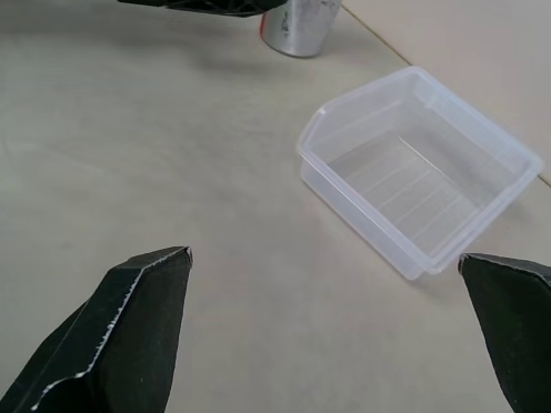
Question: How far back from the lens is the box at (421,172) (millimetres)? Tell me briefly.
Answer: In this image, the depth of the box at (421,172) is roughly 311 mm.

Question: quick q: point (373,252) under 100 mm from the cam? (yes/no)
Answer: no

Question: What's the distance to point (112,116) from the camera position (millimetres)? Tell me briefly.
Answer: The z-distance from the camera to point (112,116) is 263 mm.

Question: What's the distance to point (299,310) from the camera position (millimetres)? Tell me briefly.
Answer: Relative to the camera, point (299,310) sits at a depth of 212 mm.

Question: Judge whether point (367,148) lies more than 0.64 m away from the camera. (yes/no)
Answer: no

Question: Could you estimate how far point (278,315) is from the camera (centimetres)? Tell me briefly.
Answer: Measured from the camera, point (278,315) is 20.7 cm away.

